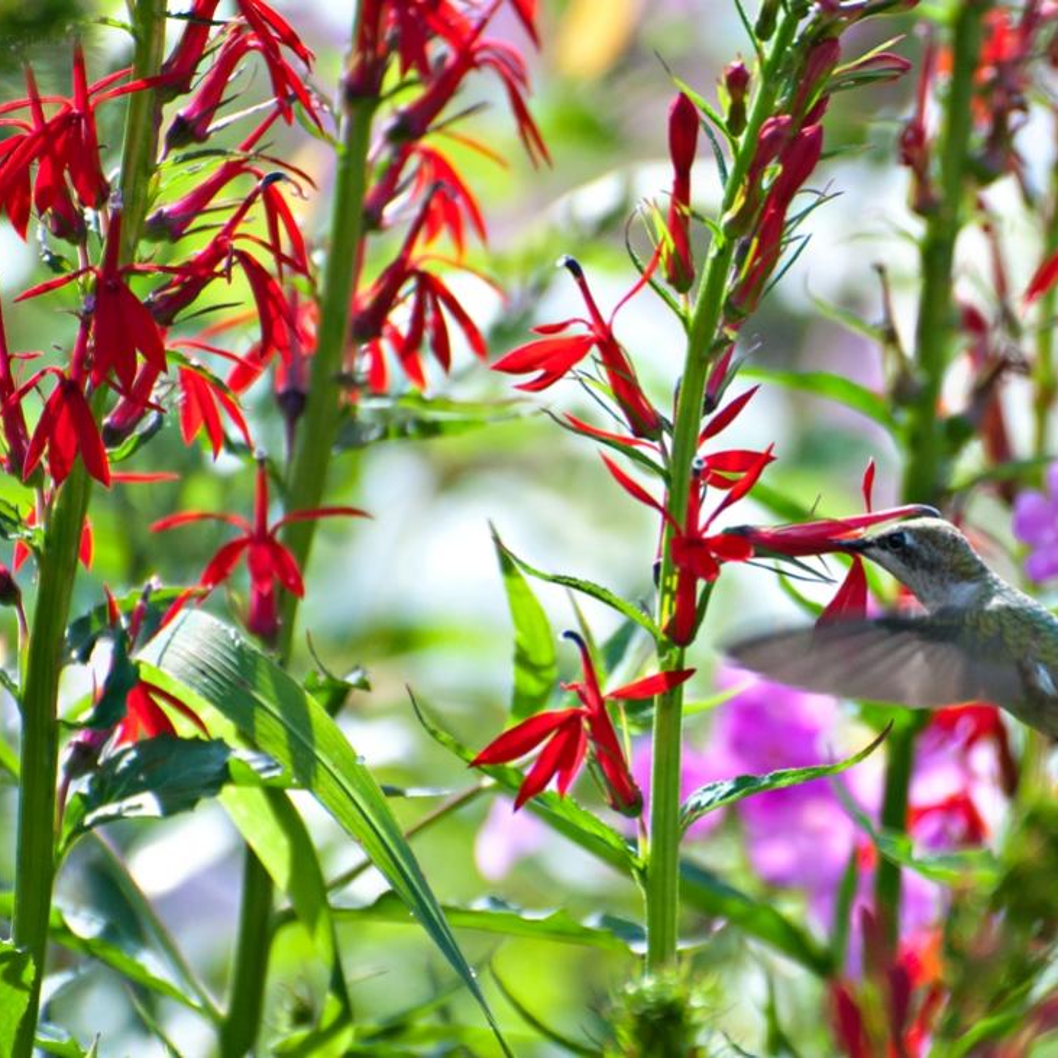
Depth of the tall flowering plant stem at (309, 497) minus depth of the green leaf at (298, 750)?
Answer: ~8.6 cm
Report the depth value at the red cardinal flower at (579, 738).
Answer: ~52.9 cm
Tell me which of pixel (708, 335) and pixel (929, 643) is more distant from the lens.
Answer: Pixel (929, 643)
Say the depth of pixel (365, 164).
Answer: ~59.4 cm
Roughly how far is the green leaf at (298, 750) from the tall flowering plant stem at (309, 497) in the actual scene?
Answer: ~9.8 cm
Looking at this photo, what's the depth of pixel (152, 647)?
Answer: ~53.6 cm
